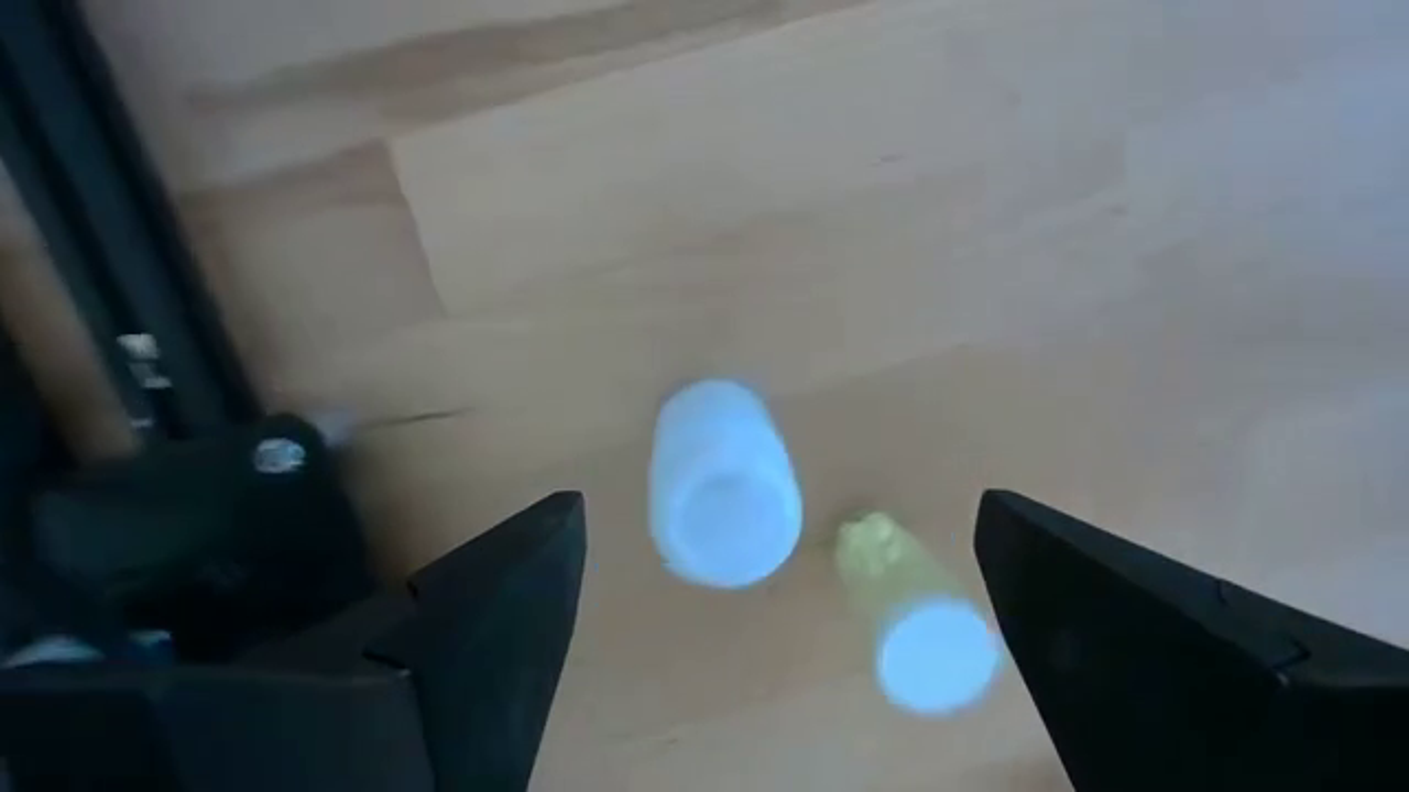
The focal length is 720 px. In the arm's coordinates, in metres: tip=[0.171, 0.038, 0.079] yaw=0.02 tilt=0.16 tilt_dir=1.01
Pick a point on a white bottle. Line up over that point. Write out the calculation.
White bottle: at (727, 496)
Going straight down, the gripper lands at: (743, 452)
Error right in the picture ≈ -0.004 m
Error up in the picture ≈ -0.008 m
Picture right, in the arm's axes = (cos(yaw), sin(yaw)) = (cos(0.02), sin(0.02)) = (1.000, 0.020)
Picture up, in the arm's axes = (-sin(yaw), cos(yaw)) = (-0.020, 1.000)
Move = error right × picture right + error up × picture up = -0.004 × (1.000, 0.020) + (-0.008) × (-0.020, 1.000) = (-0.004, -0.008) m
New position = tip + move = (0.171, 0.038) + (-0.004, -0.008) = (0.167, 0.030) m
Length of the move = √((-0.004)² + (-0.008)²) = 0.009 m
Lined up already (within 0.02 m)? 0.009 < 0.02, so yes
